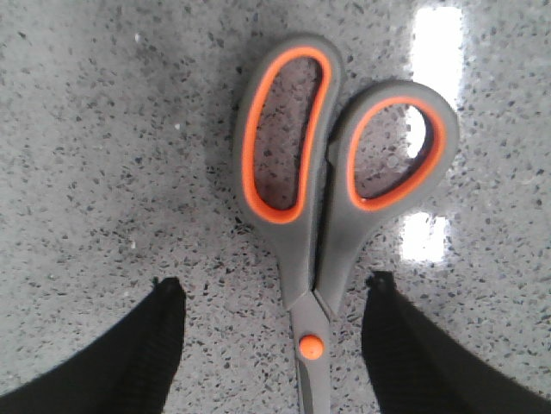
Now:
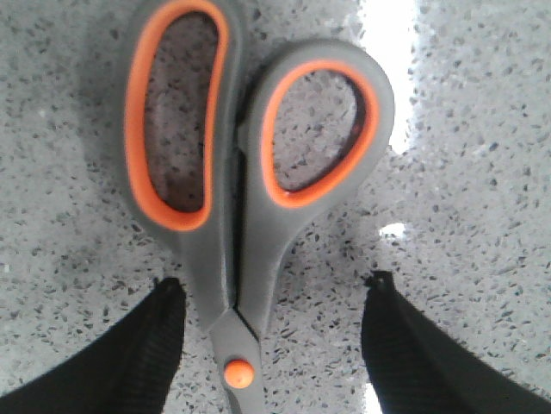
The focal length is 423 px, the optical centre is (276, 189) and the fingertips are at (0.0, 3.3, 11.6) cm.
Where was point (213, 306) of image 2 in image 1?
[295, 288]
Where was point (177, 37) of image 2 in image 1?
[287, 74]
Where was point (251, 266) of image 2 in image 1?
[329, 258]
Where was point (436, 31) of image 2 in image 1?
[494, 77]
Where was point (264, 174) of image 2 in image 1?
[348, 182]
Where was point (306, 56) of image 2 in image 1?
[387, 92]
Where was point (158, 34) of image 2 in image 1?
[275, 71]
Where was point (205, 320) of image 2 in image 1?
[286, 299]
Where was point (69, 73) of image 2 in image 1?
[201, 98]
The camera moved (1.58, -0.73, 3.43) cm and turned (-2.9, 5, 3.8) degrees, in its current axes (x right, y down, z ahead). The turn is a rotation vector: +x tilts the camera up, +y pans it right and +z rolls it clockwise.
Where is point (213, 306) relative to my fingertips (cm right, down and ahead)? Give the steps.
In image 1: (295, 288)
Lens distortion: small
With the camera's turn undone = (295, 288) rotated by (2.9, -5, -3.8) degrees = (264, 265)
Disparity in x = 264 - 213 = 51 px
Pixels from centre = 264 - 276 = -12 px
Depth = (focal length × move right - pixels from centre × move ahead) / disparity = (423 × 1.58 - (-12) × 3.43) / 51 = (668.34 - (-41.16)) / 51 = 709.5 / 51 = 13.9 cm
Right of the camera = (x - centre x) × depth / focal length = (213 - 276) × 13.9 / 423 = -2.1 cm
Down from the camera = (y - centre y) × depth / focal length = (306 - 189) × 13.9 / 423 = 3.8 cm
From the fingertips = (right, down, depth) - fingertips = (-2.1, 3.8, 13.9) - (0.0, 3.3, 11.6) = (-2.1, 0.5, 2.3) cm
Between the fingers? no
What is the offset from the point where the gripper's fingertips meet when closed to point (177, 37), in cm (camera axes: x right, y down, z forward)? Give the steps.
In image 1: (287, 74)
Lens distortion: small
With the camera's turn undone = (287, 74) rotated by (2.9, -5, -3.8) degrees = (241, 51)
Disparity in x = 241 - 177 = 64 px
Pixels from centre = 241 - 276 = -35 px
Depth = (focal length × move right - pixels from centre × move ahead) / disparity = (423 × 1.58 - (-35) × 3.43) / 64 = (668.34 - (-120.05)) / 64 = 788.39 / 64 = 12.3 cm
Right of the camera = (x - centre x) × depth / focal length = (177 - 276) × 12.3 / 423 = -2.9 cm
Down from the camera = (y - centre y) × depth / focal length = (37 - 189) × 12.3 / 423 = -4.4 cm
From the fingertips = (right, down, depth) - fingertips = (-2.9, -4.4, 12.3) - (0.0, 3.3, 11.6) = (-2.9, -7.7, 0.7) cm
Between the fingers? no
